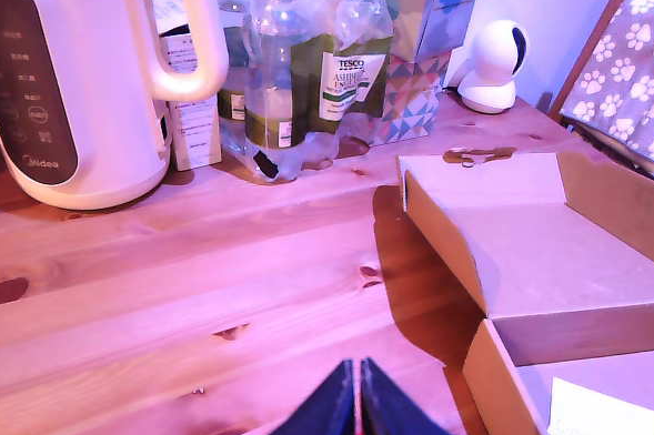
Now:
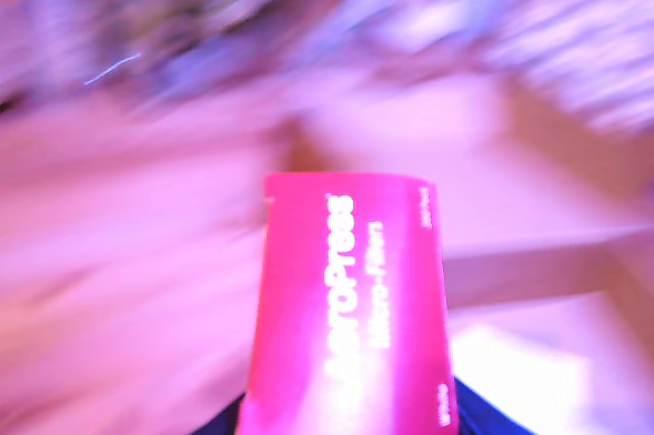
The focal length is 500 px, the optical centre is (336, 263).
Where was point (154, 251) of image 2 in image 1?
[307, 297]
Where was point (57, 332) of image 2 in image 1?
[244, 362]
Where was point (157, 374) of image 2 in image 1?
hidden
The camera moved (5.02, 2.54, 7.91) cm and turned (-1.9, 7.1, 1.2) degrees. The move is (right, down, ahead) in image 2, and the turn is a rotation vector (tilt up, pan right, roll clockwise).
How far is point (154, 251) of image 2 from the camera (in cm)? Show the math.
Same point in image 1: (307, 297)
Lens distortion: small
With the camera's turn undone = (307, 297) rotated by (1.9, -7.1, -1.2) degrees = (245, 282)
Shift in x = 245 - 154 = 91 px
Pixels from centre = 245 - 336 = -91 px
Depth = (focal length × move right - pixels from centre × move ahead) / shift = (500 × 5.02 - (-91) × 7.91) / 91 = (2510 - (-719.81)) / 91 = 3229.81 / 91 = 35.5 cm
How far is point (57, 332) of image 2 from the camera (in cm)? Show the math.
Same point in image 1: (244, 362)
Lens distortion: small
With the camera's turn undone = (244, 362) rotated by (1.9, -7.1, -1.2) degrees = (181, 350)
Shift in x = 181 - 57 = 124 px
Pixels from centre = 181 - 336 = -155 px
Depth = (focal length × move right - pixels from centre × move ahead) / shift = (500 × 5.02 - (-155) × 7.91) / 124 = (2510 - (-1226.05)) / 124 = 3736.05 / 124 = 30.1 cm
